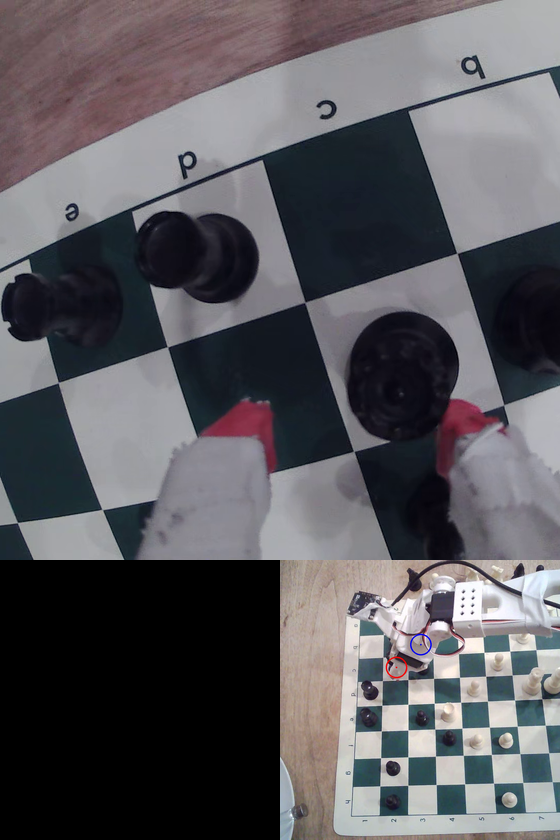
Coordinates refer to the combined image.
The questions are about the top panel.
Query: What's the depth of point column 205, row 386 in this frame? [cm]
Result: 15.6 centimetres or so.
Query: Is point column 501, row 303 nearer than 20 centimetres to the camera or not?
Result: yes
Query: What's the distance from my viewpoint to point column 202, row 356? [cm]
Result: Roughly 15.6 centimetres.
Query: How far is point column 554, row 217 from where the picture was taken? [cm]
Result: It's roughly 13.9 centimetres from the lens.
